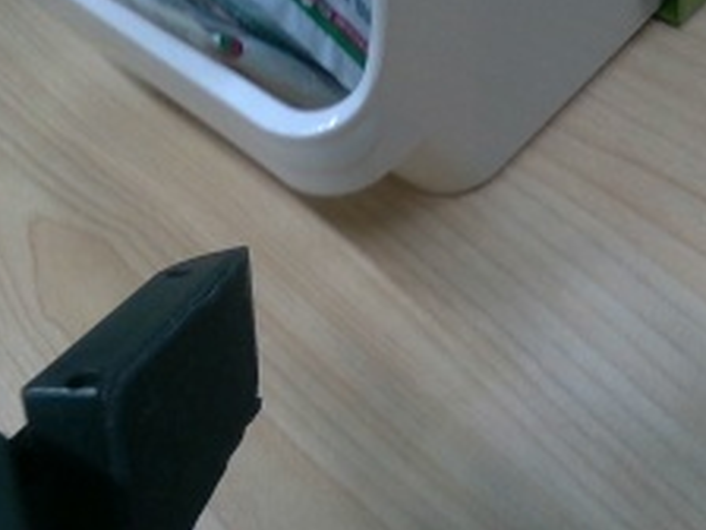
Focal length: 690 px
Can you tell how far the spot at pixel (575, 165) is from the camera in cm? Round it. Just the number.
18

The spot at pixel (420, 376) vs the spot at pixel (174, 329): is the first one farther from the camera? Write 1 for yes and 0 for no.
1

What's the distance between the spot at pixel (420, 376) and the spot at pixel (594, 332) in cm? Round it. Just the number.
4

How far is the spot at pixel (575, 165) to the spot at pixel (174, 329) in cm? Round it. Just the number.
14

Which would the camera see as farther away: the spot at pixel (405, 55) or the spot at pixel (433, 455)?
spot at pixel (433, 455)

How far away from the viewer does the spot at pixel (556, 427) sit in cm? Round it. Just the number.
14

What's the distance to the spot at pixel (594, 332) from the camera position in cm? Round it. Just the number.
15

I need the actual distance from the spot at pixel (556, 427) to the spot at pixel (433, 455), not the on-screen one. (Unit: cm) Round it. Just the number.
3

